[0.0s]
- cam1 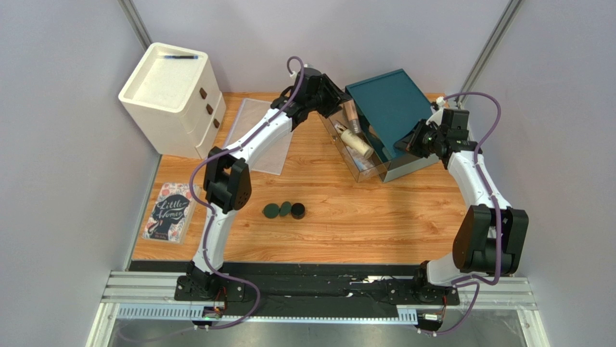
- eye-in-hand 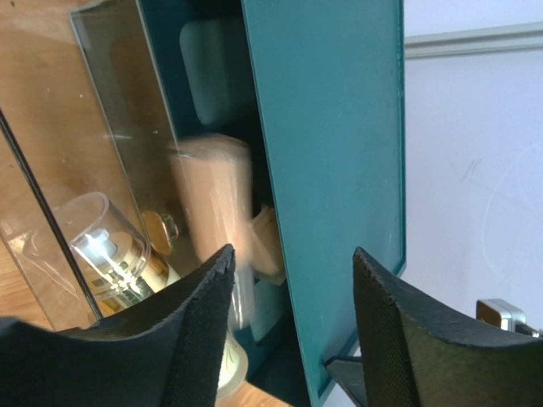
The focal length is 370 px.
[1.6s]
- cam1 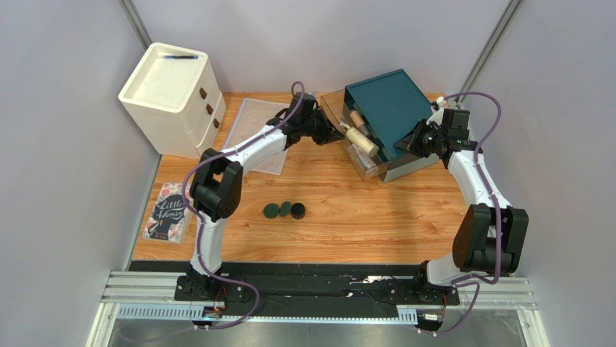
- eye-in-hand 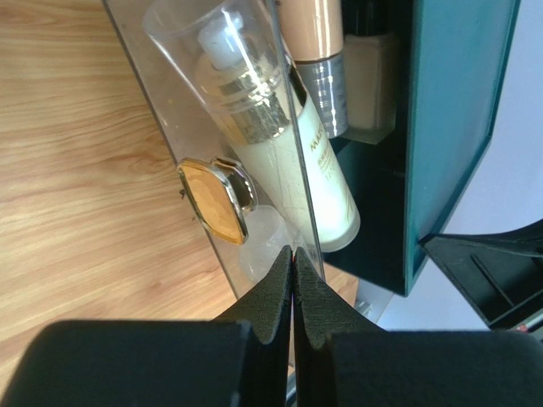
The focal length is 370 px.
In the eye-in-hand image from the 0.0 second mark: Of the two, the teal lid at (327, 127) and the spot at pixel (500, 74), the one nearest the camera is the teal lid at (327, 127).
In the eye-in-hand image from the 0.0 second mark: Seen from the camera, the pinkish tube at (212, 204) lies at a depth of 239 mm.
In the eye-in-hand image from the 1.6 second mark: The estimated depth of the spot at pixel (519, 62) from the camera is 489 mm.
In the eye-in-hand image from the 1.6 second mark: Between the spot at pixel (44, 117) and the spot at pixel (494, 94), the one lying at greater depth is the spot at pixel (494, 94).
